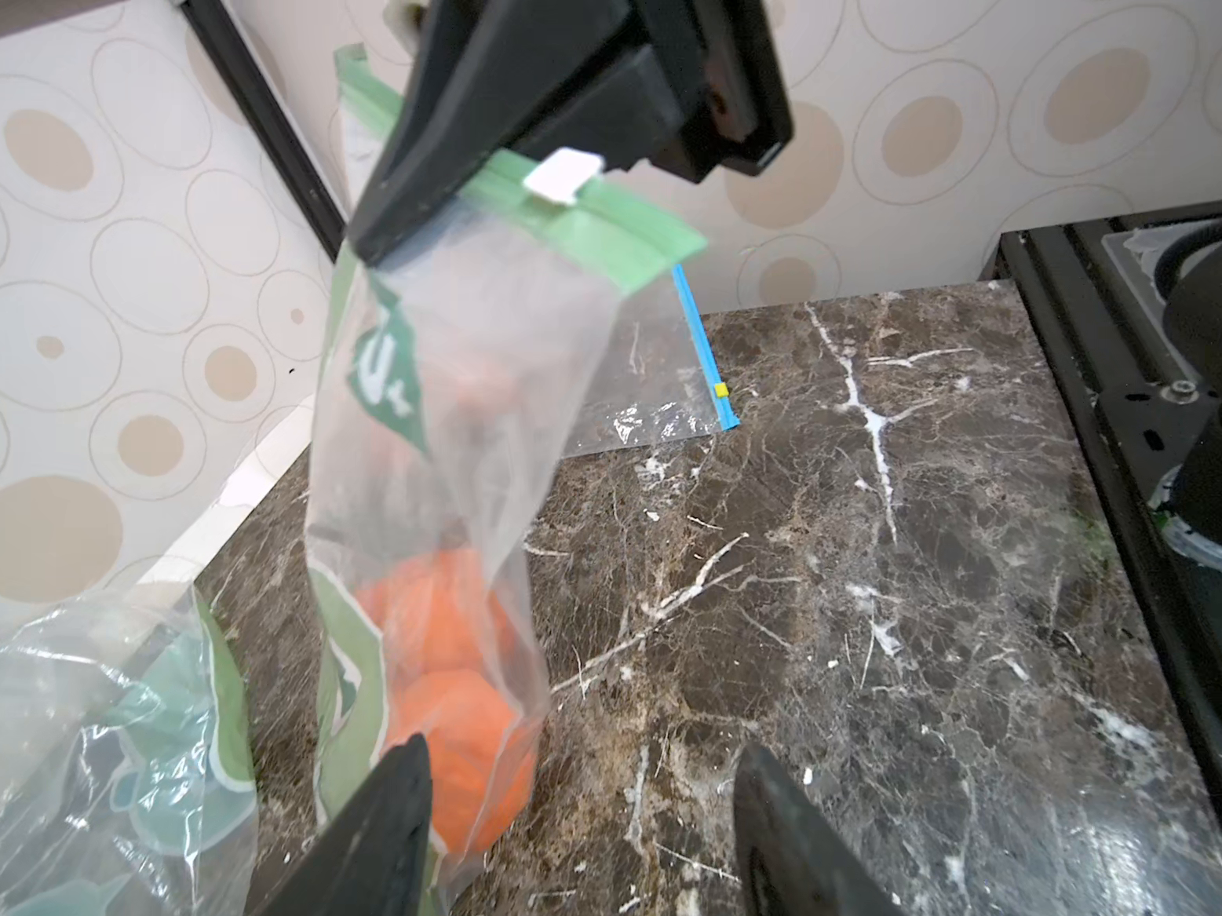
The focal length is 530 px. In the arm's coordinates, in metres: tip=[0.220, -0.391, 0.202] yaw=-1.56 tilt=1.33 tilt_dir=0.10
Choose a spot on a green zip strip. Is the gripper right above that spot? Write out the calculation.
Green zip strip: at (611, 237)
Where the gripper would land: below the image
Gap right in the image ≈ 0.029 m
Gap up in the image ≈ 0.042 m
Image right, in the arm's axes = (cos(yaw), sin(yaw)) = (cos(-1.56), sin(-1.56)) = (0.011, -1.000)
Image up, in the arm's axes = (-sin(yaw), cos(yaw)) = (1.000, 0.011)
Move = gap right * image right + gap up * image up = 0.029 * (0.011, -1.000) + 0.042 * (1.000, 0.011) = (0.042, -0.029) m
Target = tip + move = (0.220, -0.391) + (0.042, -0.029) = (0.262, -0.420) m
Distance to move = sqrt(0.042^2 + (-0.029)^2) = 0.051 m
Lined up (within 0.02 m)? 0.051 >= 0.02, so no
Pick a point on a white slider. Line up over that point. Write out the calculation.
White slider: at (561, 184)
Where the gripper would land: below the image
Gap right in the image ≈ 0.023 m
Gap up in the image ≈ 0.057 m
Image right, in the arm's axes = (cos(yaw), sin(yaw)) = (cos(-1.56), sin(-1.56)) = (0.011, -1.000)
Image up, in the arm's axes = (-sin(yaw), cos(yaw)) = (1.000, 0.011)
Move = gap right * image right + gap up * image up = 0.023 * (0.011, -1.000) + 0.057 * (1.000, 0.011) = (0.057, -0.022) m
Target = tip + move = (0.220, -0.391) + (0.057, -0.022) = (0.277, -0.413) m
Distance to move = sqrt(0.057^2 + (-0.022)^2) = 0.061 m
Lined up before the move (within 0.02 m)? 0.061 >= 0.02, so no
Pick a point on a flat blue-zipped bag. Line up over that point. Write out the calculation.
Flat blue-zipped bag: at (703, 352)
Where the gripper would land: below the image
Gap right in the image ≈ 0.062 m
Gap up in the image ≈ 0.384 m
Image right, in the arm's axes = (cos(yaw), sin(yaw)) = (cos(-1.56), sin(-1.56)) = (0.011, -1.000)
Image up, in the arm's axes = (-sin(yaw), cos(yaw)) = (1.000, 0.011)
Move = gap right * image right + gap up * image up = 0.062 * (0.011, -1.000) + 0.384 * (1.000, 0.011) = (0.385, -0.058) m
Target = tip + move = (0.220, -0.391) + (0.385, -0.058) = (0.605, -0.449) m
Distance to move = sqrt(0.385^2 + (-0.058)^2) = 0.389 m
Lined up before the move (within 0.02 m)? 0.389 >= 0.02, so no
